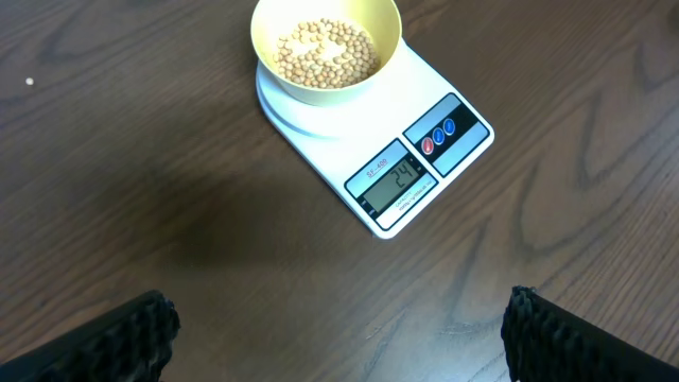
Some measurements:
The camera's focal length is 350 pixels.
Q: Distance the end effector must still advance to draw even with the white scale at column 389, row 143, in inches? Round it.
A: 9 in.
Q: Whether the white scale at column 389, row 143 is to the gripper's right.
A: Yes.
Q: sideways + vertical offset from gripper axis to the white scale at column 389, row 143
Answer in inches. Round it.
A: 2 in to the right, then 1 in down.
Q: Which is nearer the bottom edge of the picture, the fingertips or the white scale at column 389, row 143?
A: The fingertips.
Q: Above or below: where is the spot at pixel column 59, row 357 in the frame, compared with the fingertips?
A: Below.
